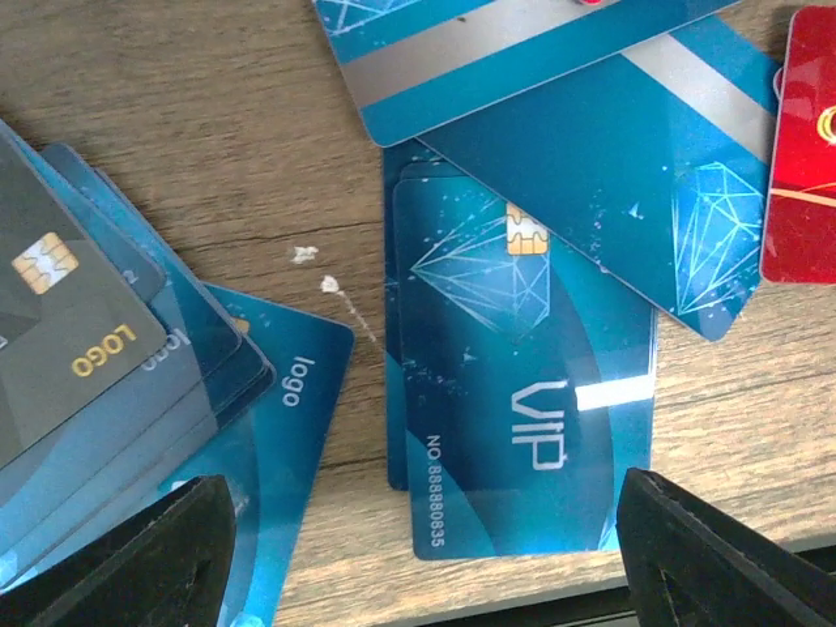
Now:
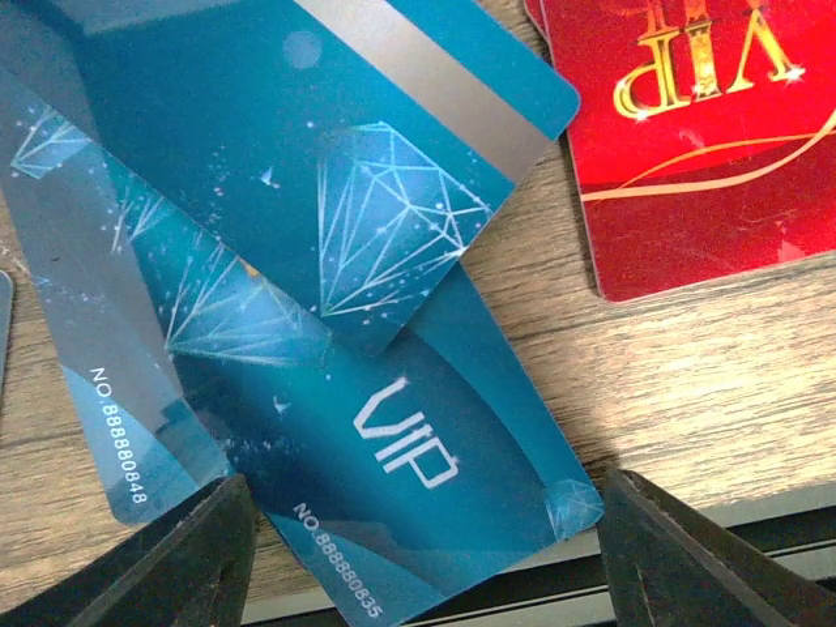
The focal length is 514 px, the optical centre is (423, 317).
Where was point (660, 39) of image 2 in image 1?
out of view
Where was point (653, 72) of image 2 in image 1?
out of view
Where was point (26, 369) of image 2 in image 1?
[354, 405]
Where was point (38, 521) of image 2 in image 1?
[344, 529]
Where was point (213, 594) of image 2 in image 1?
on the gripper
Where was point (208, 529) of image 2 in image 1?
on the gripper
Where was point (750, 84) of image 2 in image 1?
out of view
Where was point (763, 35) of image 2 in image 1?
out of view
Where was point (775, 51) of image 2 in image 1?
out of view
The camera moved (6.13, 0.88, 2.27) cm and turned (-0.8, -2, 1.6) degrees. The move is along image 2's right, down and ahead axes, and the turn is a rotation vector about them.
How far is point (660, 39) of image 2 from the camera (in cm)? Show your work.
Match in image 1: out of view, so can't triangulate
Depth by eye ≈ 7.9 cm
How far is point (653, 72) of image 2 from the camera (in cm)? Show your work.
Match in image 1: out of view, so can't triangulate
Depth by eye ≈ 8.0 cm
